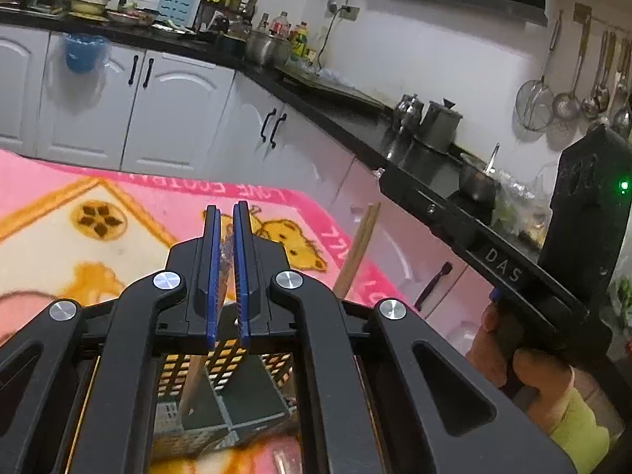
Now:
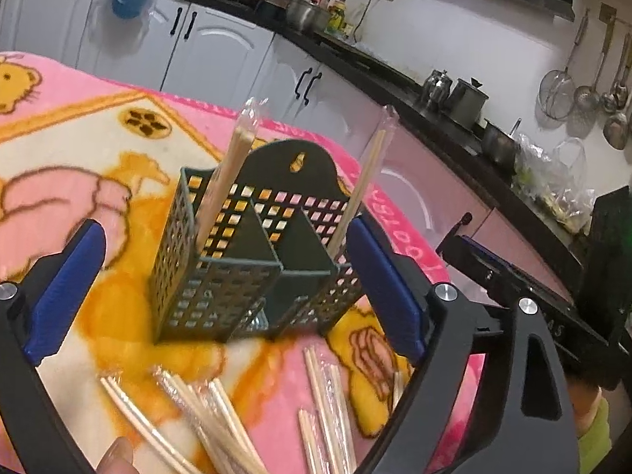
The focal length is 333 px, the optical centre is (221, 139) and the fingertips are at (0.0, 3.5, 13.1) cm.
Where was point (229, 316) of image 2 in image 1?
[195, 444]
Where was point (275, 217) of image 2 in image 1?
[220, 371]
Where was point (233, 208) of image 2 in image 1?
[179, 367]
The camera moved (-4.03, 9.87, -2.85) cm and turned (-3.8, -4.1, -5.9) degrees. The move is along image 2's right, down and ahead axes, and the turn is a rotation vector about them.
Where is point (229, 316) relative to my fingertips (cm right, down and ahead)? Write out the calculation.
Same point in image 1: (195, 444)
Lens distortion: too large to triangulate
Depth by eye ~ 22.2 cm
Right of the camera ~ 0.6 cm
Down from the camera ~ 13.2 cm
From the fingertips = (right, down, depth) - fingertips = (0.6, 13.2, 22.2) - (0.0, 3.5, 13.1) = (0.6, 9.7, 9.1) cm
Between the fingers? no
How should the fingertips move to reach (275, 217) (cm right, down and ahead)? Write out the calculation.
Same point in image 1: (220, 371)
Lens distortion: too large to triangulate
Depth by eye ~ 27.2 cm
Right of the camera ~ 4.6 cm
Down from the camera ~ 6.6 cm
From the fingertips = (right, down, depth) - fingertips = (4.6, 6.6, 27.2) - (0.0, 3.5, 13.1) = (4.6, 3.1, 14.1) cm
Between the fingers? no
